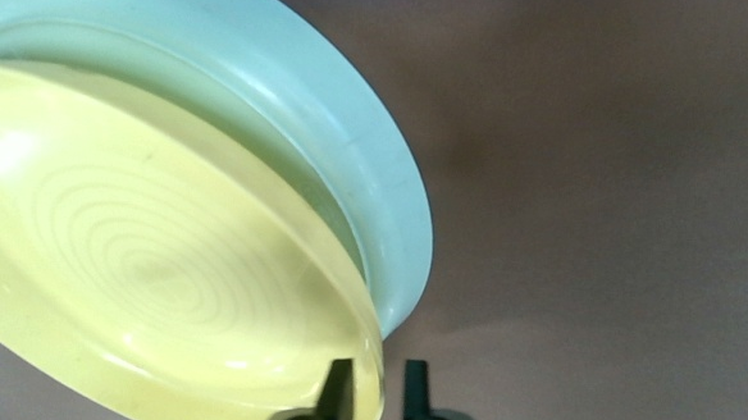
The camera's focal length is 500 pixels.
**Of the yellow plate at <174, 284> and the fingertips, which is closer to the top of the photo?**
the yellow plate at <174, 284>

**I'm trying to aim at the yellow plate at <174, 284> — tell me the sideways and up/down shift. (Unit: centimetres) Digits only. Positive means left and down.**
7.5, -3.1

